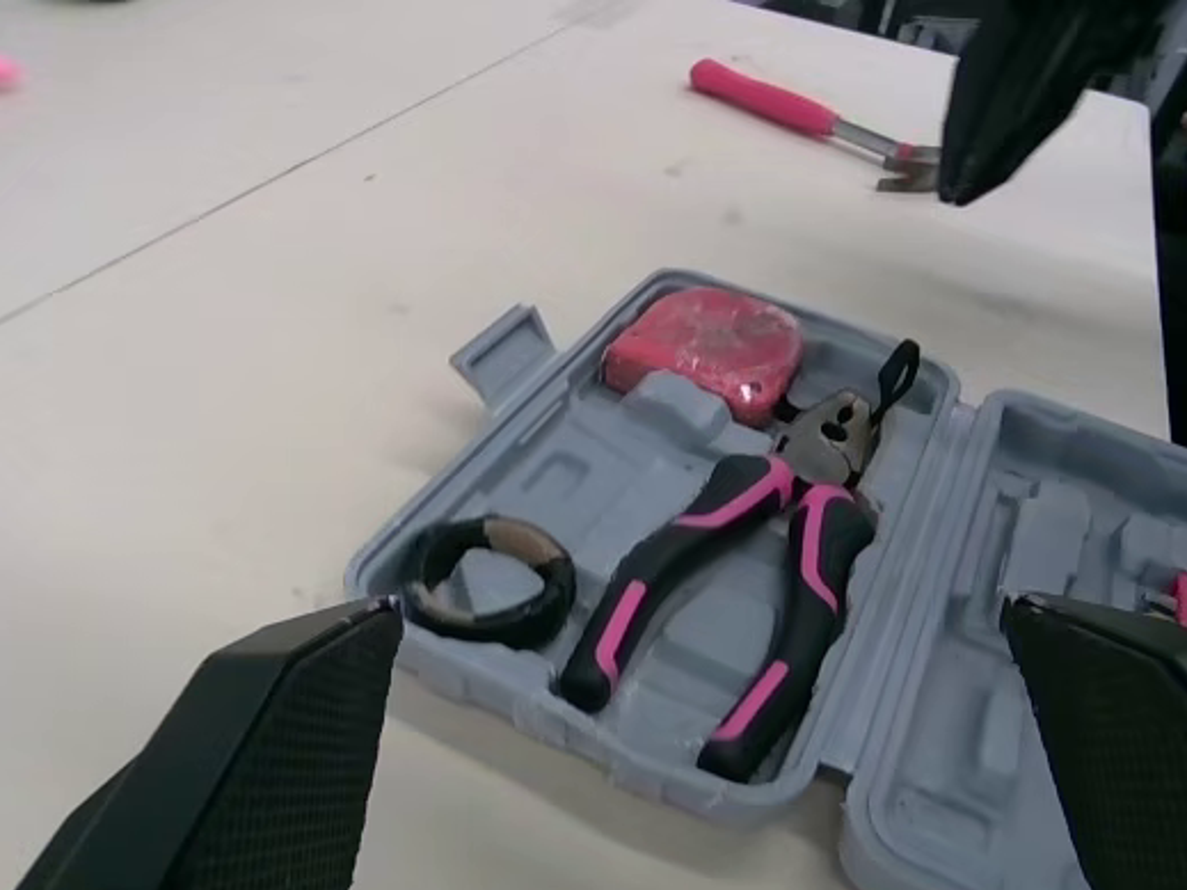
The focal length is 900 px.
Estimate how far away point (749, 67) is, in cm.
60.6
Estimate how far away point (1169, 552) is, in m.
0.268
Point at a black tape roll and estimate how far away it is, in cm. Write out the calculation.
Pixel: (529, 623)
Edges: (405, 564), (574, 594)
Size in the image = sqrt((574 - 405)^2 + (594 - 564)^2) = 172 px
Physical size ≈ 4.3 cm
Depth = focal length * physical size / size in the image = 900 * 4.3 / 172 = 22.5 cm
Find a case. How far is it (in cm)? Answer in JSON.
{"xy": [1012, 493], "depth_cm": 28.4}
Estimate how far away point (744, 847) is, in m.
0.203
